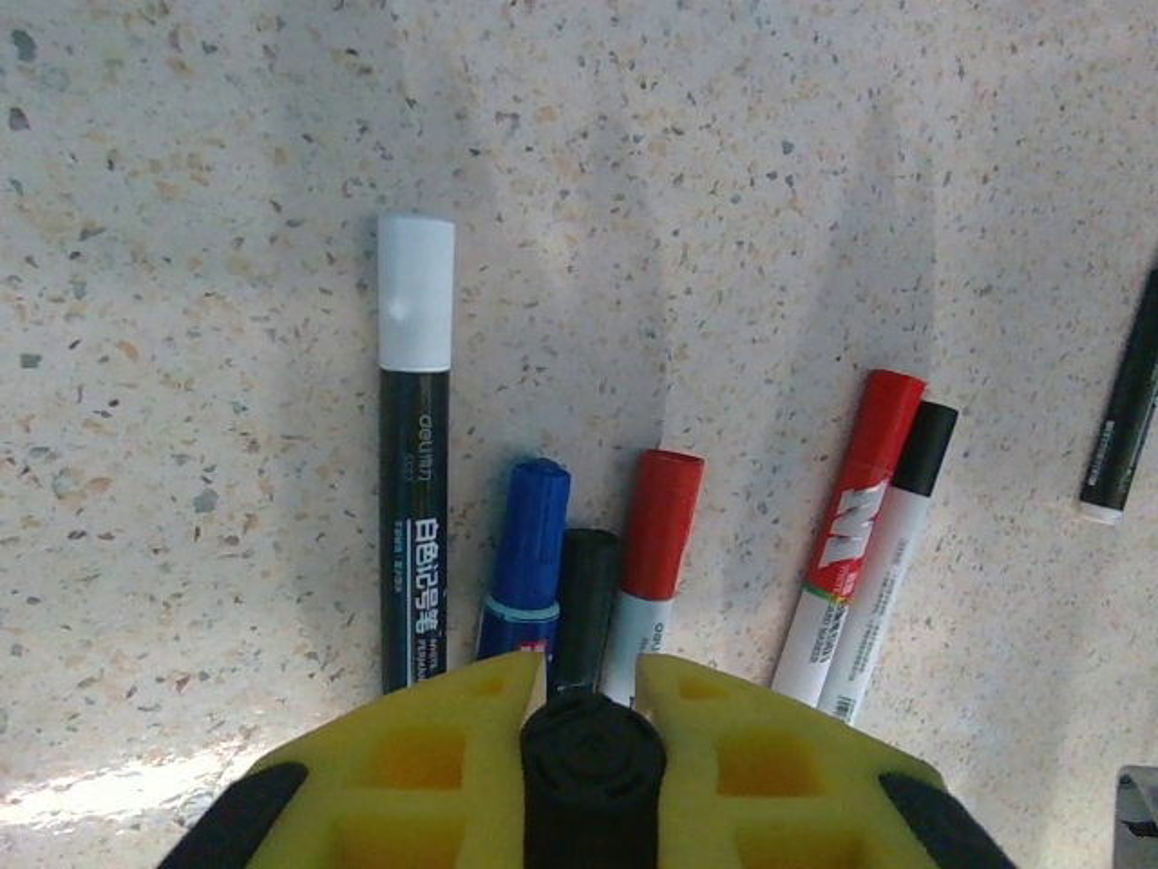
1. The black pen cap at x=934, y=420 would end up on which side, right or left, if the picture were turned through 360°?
right
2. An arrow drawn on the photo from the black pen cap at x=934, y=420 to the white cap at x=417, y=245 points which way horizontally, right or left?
left
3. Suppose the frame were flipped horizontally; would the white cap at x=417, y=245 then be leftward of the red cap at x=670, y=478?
no
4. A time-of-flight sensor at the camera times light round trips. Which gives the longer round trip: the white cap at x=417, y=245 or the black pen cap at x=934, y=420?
the black pen cap
